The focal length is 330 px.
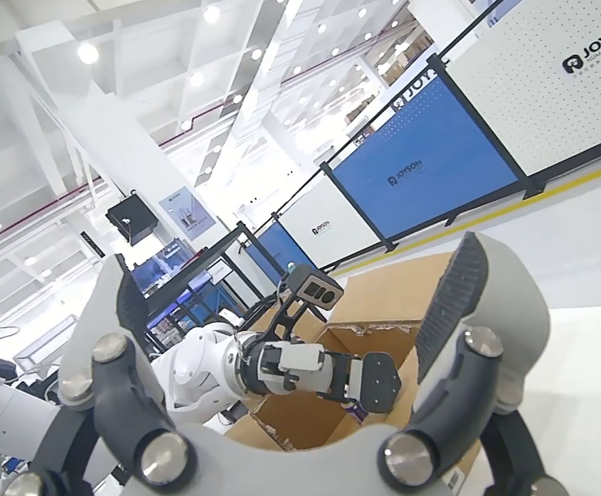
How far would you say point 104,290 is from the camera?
0.097 meters

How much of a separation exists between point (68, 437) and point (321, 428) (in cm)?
63.9

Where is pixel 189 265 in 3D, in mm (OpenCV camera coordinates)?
(-359, 60, 1065)

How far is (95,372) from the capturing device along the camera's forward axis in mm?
76

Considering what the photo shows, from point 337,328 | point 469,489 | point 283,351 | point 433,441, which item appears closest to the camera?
point 433,441

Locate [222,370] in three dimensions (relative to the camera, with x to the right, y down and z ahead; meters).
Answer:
(-0.092, 0.142, 0.395)

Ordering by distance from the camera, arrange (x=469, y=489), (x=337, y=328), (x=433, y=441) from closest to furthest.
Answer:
(x=433, y=441)
(x=469, y=489)
(x=337, y=328)

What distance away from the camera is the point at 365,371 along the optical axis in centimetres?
35.1

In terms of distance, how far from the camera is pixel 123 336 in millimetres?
83

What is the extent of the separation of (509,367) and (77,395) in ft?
0.325

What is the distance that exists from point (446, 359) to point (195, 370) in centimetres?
39.3

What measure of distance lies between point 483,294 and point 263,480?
0.061 metres

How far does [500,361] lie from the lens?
0.244ft

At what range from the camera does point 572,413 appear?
0.375 meters

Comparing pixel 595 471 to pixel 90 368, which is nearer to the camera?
pixel 90 368

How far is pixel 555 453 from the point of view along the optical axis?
1.171ft

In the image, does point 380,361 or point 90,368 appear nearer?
point 90,368

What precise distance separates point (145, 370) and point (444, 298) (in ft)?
0.261

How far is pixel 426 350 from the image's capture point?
92 mm

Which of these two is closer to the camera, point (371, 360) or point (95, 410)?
point (95, 410)

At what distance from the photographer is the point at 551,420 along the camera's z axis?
1.272ft

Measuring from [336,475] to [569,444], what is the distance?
44.0cm

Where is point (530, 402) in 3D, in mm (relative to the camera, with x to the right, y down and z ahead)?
(292, 199, 427)
